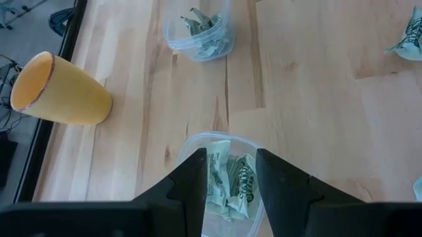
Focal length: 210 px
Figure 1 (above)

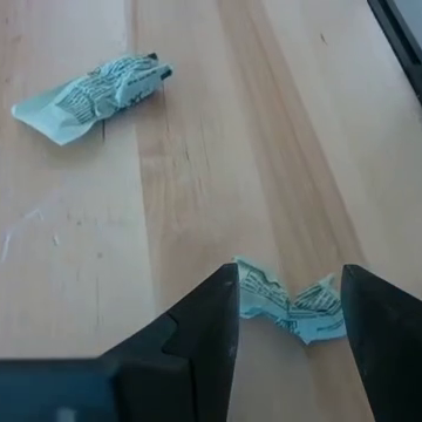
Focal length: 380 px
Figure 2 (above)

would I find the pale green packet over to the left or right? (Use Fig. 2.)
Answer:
left
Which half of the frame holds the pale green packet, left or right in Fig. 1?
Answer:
right
